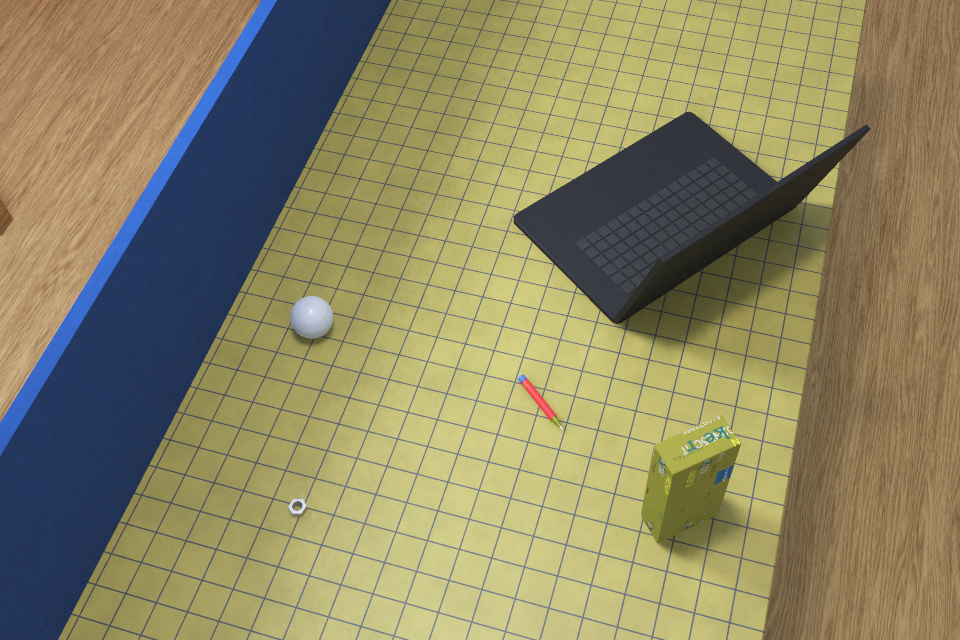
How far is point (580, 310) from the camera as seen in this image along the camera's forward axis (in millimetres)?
1500

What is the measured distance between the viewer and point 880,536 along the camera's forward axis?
6.827 feet

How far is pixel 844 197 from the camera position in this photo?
8.378 feet

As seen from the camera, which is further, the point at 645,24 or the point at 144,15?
the point at 144,15

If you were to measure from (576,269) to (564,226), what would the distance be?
0.257 feet

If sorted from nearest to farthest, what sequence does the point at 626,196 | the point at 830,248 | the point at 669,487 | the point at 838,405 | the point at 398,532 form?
the point at 669,487 < the point at 398,532 < the point at 626,196 < the point at 838,405 < the point at 830,248

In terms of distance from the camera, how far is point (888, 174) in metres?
2.588

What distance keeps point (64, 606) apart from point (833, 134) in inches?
48.97

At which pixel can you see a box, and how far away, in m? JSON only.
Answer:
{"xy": [689, 478], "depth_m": 1.186}

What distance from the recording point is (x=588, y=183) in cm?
161.3

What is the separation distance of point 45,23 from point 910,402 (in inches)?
94.93

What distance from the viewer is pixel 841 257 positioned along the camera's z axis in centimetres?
245.6

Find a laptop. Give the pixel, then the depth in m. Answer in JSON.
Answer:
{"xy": [662, 212], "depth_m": 1.575}

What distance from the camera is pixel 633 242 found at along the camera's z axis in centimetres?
154.6

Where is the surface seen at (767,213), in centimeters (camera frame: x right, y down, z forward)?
(38.1, -14.1, 146.2)

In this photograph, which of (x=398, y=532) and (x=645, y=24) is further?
(x=645, y=24)

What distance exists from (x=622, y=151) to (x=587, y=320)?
30.4cm

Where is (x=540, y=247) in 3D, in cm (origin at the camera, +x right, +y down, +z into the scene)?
(8.5, -10.2, 155.4)

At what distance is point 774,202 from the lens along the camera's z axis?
1415mm
